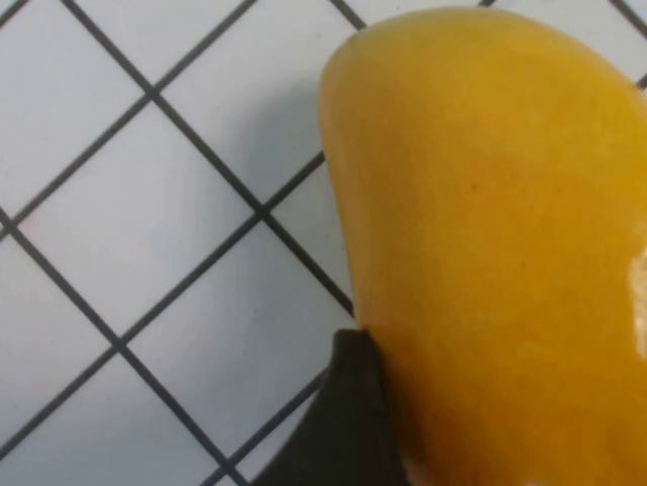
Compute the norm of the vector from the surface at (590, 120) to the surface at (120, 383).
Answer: Best guess: 15.7 cm.
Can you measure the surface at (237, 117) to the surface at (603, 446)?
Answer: approx 14.6 cm
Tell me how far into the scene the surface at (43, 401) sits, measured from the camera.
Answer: The camera is 19.3 cm from the surface at (43, 401).
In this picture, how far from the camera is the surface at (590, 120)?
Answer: Close to 8.8 cm.
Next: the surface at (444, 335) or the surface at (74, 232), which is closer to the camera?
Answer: The surface at (444, 335) is closer to the camera.
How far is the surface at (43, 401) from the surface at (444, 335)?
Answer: The distance is about 15.1 cm.
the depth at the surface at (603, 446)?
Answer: Roughly 7.7 cm.
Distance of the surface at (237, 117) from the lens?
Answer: Somewhere near 19.2 cm.
